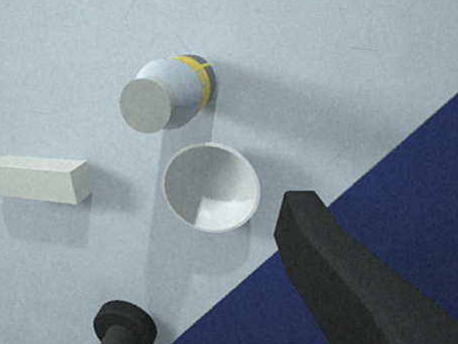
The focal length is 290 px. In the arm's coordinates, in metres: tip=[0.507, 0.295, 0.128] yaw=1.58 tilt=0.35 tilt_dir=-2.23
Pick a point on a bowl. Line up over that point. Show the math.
Bowl: at (211, 186)
Spot straight below the gripper: (221, 102)
Error right in the image ≈ -0.007 m
Error up in the image ≈ -0.084 m
Image right, in the arm's axes = (cos(yaw), sin(yaw)) = (cos(1.58), sin(1.58)) = (-0.009, 1.000)
Image up, in the arm's axes = (-sin(yaw), cos(yaw)) = (-1.000, -0.009)
Move = error right * image right + error up * image up = -0.007 * (-0.009, 1.000) + (-0.084) * (-1.000, -0.009) = (0.084, -0.006) m
New position = tip + move = (0.507, 0.295) + (0.084, -0.006) = (0.591, 0.289) m
Distance to move = sqrt(0.084^2 + (-0.006)^2) = 0.084 m
Lined up already (within 0.02 m)? 0.084 >= 0.02, so no
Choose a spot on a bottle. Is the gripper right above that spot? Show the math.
Bottle: at (168, 92)
Spot straight below the gripper: (221, 102)
Error right in the image ≈ -0.014 m
Error up in the image ≈ 0.025 m
Image right, in the arm's axes = (cos(yaw), sin(yaw)) = (cos(1.58), sin(1.58)) = (-0.009, 1.000)
Image up, in the arm's axes = (-sin(yaw), cos(yaw)) = (-1.000, -0.009)
Move = error right * image right + error up * image up = -0.014 * (-0.009, 1.000) + 0.025 * (-1.000, -0.009) = (-0.025, -0.014) m
New position = tip + move = (0.507, 0.295) + (-0.025, -0.014) = (0.482, 0.281) m
Distance to move = sqrt((-0.025)^2 + (-0.014)^2) = 0.029 m
Lined up (within 0.02 m)? 0.029 >= 0.02, so no
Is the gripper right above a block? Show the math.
Block: at (39, 178)
Spot straight below the gripper: (221, 102)
Error right in the image ≈ -0.187 m
Error up in the image ≈ -0.084 m
Image right, in the arm's axes = (cos(yaw), sin(yaw)) = (cos(1.58), sin(1.58)) = (-0.009, 1.000)
Image up, in the arm's axes = (-sin(yaw), cos(yaw)) = (-1.000, -0.009)
Move = error right * image right + error up * image up = -0.187 * (-0.009, 1.000) + (-0.084) * (-1.000, -0.009) = (0.086, -0.186) m
New position = tip + move = (0.507, 0.295) + (0.086, -0.186) = (0.593, 0.109) m
Distance to move = sqrt(0.086^2 + (-0.186)^2) = 0.205 m
Lined up (within 0.02 m)? 0.205 >= 0.02, so no
